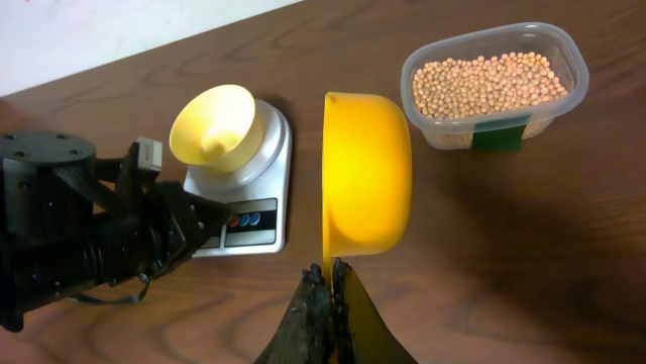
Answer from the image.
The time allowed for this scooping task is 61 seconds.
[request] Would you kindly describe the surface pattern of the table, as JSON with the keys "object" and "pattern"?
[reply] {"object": "table", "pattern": "wood grain"}
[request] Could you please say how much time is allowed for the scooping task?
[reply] 61 seconds
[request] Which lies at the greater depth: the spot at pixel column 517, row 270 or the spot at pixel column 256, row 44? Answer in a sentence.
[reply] The more distant is the spot at pixel column 256, row 44.
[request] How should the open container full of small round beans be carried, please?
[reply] Keep it level to avoid spilling
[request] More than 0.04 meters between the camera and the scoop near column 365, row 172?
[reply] yes
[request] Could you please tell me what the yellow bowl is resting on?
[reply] A white kitchen scale
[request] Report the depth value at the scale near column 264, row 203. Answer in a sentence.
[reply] It's about 0.391 meters away.
